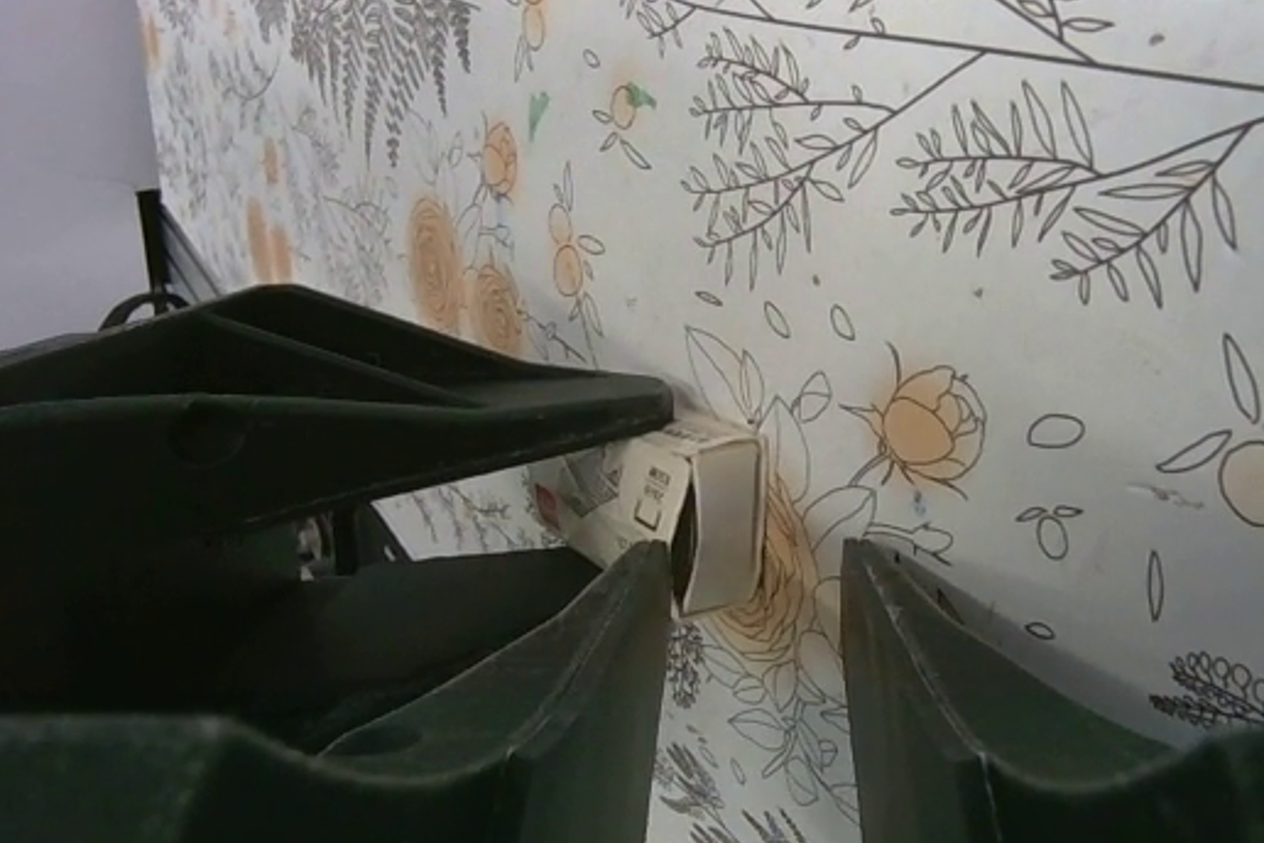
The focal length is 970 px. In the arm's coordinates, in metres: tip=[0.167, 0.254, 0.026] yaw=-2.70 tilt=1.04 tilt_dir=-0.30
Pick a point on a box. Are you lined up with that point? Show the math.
Box: at (682, 483)
Going straight down, the gripper lands at: (827, 541)
Gap right in the picture ≈ -0.017 m
Gap up in the picture ≈ 0.009 m
Picture right, in the arm's axes = (cos(yaw), sin(yaw)) = (cos(-2.70), sin(-2.70)) = (-0.904, -0.427)
Picture up, in the arm's axes = (-sin(yaw), cos(yaw)) = (0.427, -0.904)
Move = gap right * picture right + gap up * picture up = -0.017 * (-0.904, -0.427) + 0.009 * (0.427, -0.904) = (0.019, -0.001) m
Goal = tip + move = (0.167, 0.254) + (0.019, -0.001) = (0.186, 0.253) m
Length of the move = sqrt(0.019^2 + (-0.001)^2) = 0.019 m
Lined up (within 0.02 m)? 0.019 < 0.02, so yes
